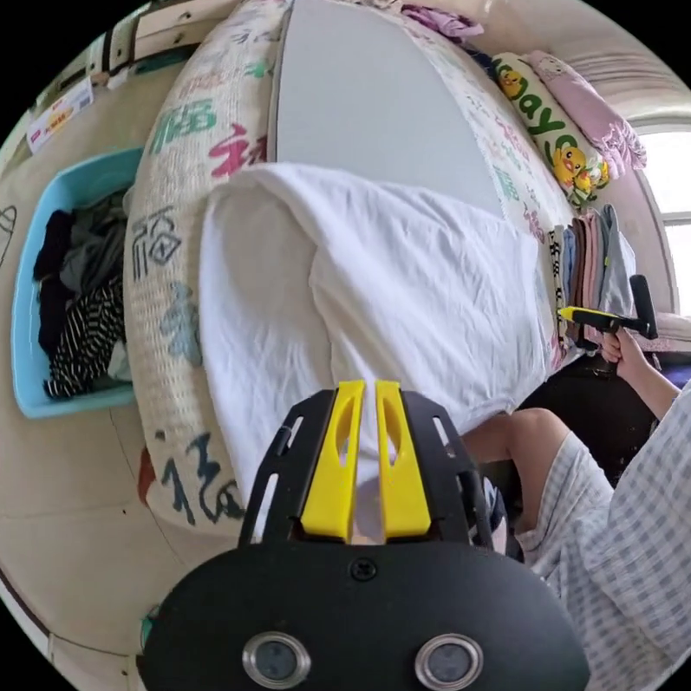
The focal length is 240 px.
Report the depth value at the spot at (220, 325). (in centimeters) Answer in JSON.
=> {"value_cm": 21.0}
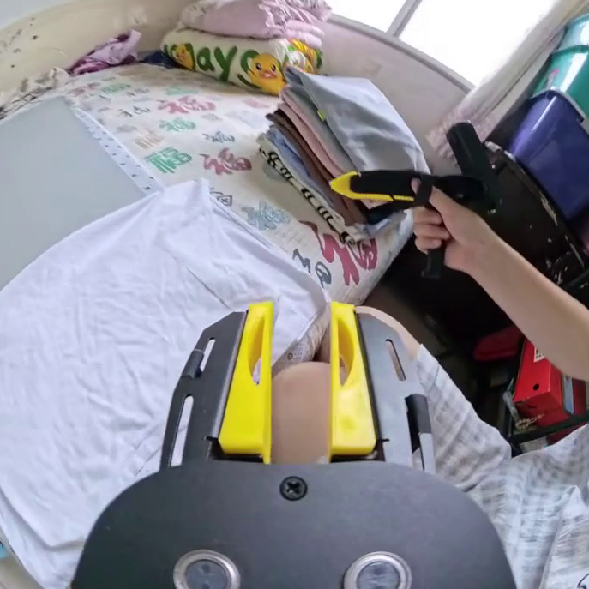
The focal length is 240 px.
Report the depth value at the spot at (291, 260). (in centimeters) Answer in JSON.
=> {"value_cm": 44.6}
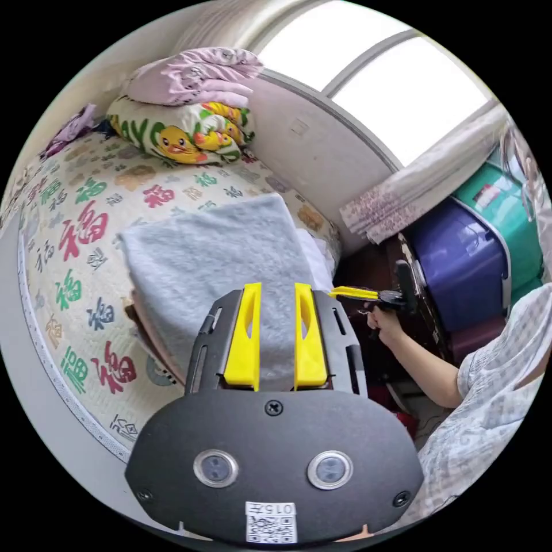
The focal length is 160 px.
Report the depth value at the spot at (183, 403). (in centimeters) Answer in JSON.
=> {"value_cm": 4.3}
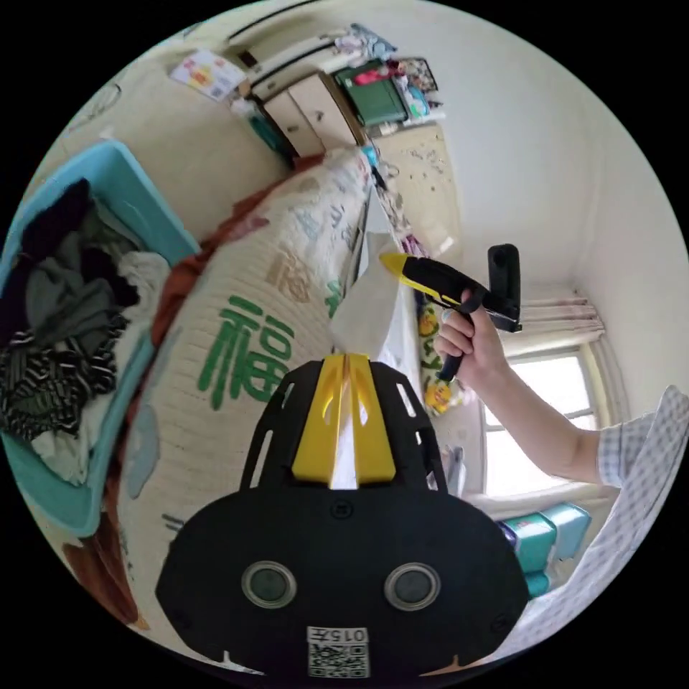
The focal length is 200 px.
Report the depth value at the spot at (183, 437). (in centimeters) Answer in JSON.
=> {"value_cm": 12.2}
